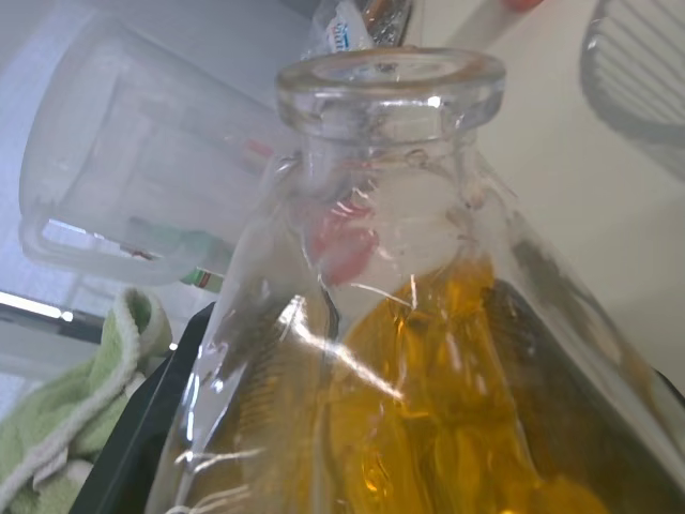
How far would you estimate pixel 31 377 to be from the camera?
20.43 inches

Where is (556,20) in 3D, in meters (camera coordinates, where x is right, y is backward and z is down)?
(0.130, -0.255, -0.142)

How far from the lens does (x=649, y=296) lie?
14.8 centimetres

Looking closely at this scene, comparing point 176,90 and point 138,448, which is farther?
point 176,90

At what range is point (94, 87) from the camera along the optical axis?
271 millimetres

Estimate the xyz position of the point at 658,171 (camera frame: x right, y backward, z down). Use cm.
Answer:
(12.3, -16.3, -3.2)

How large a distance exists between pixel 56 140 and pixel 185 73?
0.098 metres

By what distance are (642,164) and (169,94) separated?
281mm

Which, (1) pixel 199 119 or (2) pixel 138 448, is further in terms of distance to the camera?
(1) pixel 199 119

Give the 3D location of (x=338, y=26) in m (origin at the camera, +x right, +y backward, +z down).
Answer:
(-0.005, -0.445, -0.241)

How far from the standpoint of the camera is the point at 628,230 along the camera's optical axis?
0.540 ft

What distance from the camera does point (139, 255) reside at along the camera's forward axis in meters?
0.298

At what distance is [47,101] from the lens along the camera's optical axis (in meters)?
0.262

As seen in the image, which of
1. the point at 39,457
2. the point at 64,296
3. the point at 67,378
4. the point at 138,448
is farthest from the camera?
the point at 64,296

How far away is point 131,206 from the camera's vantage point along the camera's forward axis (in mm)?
285

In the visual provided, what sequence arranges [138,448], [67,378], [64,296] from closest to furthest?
[138,448] → [67,378] → [64,296]

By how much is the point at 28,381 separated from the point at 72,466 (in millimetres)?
445

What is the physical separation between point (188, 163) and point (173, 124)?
28mm

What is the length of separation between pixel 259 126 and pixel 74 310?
434 millimetres

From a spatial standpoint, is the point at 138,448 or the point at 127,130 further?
the point at 127,130

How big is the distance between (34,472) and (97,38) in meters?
0.259

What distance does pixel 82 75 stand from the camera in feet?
0.885

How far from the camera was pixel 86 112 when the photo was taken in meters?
0.269
